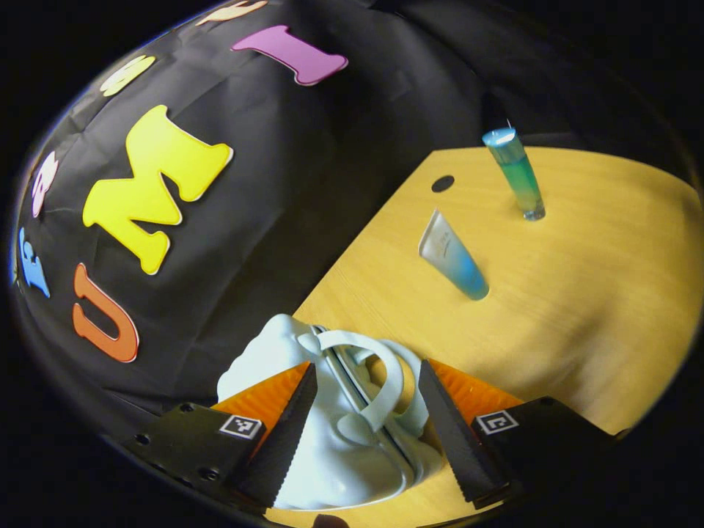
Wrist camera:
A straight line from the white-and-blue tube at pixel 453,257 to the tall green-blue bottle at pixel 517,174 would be 142 mm long.
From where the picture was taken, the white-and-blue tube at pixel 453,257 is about 193 mm away.
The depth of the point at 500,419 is 57 mm.
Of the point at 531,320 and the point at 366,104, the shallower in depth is the point at 531,320.
